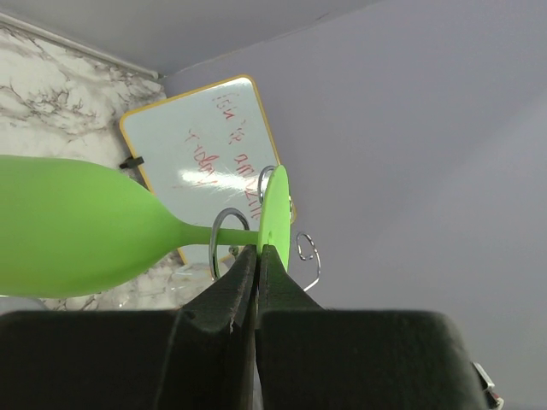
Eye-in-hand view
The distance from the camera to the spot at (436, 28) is 68.6 centimetres.
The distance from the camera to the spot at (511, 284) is 72.9 centimetres.
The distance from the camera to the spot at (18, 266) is 12.1 centimetres.
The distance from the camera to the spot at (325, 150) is 79.1 centimetres.
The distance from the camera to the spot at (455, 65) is 68.8 centimetres.
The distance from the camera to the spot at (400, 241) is 77.8 centimetres.
